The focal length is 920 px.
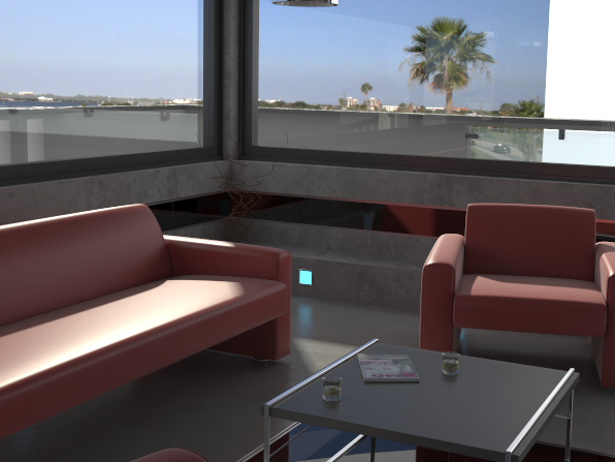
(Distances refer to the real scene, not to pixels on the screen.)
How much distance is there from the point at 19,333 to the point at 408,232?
355cm

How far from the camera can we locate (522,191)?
21.4ft

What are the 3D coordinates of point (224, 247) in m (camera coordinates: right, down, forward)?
(-0.48, 0.09, 5.37)

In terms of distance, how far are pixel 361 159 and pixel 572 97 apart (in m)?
1.71

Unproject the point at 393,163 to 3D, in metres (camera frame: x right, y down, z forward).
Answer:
(0.67, -0.52, 7.10)

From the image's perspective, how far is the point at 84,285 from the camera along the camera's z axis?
192 inches

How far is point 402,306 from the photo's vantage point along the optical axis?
21.9ft

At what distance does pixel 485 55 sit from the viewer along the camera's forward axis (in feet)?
22.0

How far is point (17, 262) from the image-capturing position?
4519mm

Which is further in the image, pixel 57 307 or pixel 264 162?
pixel 264 162

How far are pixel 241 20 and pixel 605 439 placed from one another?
15.4ft

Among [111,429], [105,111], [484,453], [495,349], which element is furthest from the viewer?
[105,111]

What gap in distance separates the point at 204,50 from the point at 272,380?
3352 mm

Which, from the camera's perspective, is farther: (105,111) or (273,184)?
(273,184)

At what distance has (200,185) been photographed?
7302 mm

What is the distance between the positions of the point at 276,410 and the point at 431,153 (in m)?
3.92

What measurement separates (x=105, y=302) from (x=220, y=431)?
92cm

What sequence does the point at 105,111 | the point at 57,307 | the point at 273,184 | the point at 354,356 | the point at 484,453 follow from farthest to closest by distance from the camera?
the point at 273,184 > the point at 105,111 > the point at 57,307 > the point at 354,356 > the point at 484,453

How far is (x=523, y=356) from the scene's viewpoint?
18.3 ft

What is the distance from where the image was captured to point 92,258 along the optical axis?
4957 mm

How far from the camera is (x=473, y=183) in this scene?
21.9 ft

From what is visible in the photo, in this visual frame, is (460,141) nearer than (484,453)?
No

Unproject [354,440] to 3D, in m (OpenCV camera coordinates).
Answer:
(0.22, 0.96, 4.21)
